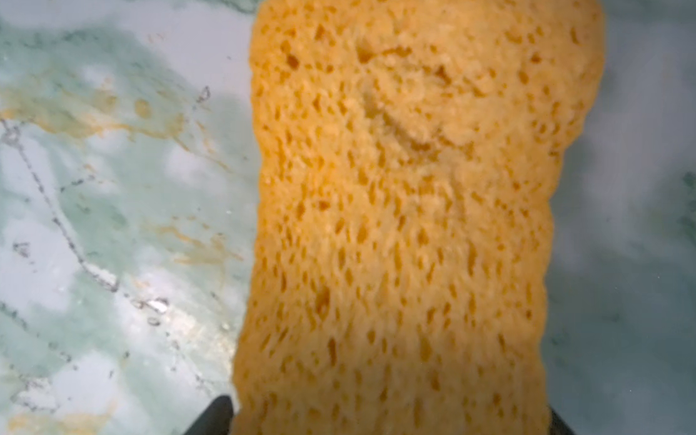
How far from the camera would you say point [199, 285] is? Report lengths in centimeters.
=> 11.5cm
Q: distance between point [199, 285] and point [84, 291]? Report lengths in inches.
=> 1.3in
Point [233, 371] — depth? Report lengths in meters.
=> 0.082m
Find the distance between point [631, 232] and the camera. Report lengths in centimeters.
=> 10.2cm
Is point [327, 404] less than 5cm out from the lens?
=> No
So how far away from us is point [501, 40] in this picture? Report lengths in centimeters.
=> 7.4cm
